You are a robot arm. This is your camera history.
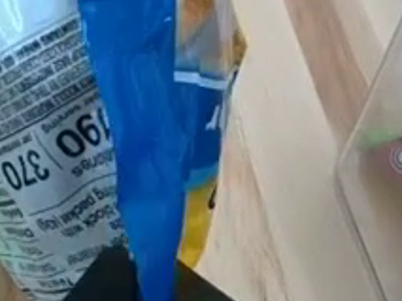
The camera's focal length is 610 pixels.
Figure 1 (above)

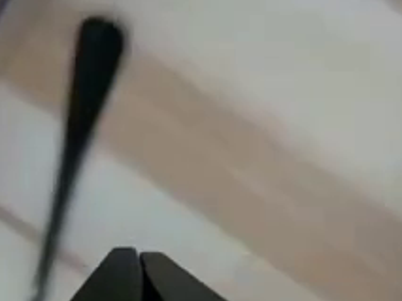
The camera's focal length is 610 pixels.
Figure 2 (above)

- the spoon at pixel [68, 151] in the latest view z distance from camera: 20.9 cm
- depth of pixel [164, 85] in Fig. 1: 8.9 cm
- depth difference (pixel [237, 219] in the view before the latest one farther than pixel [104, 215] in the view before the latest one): 18.5 cm
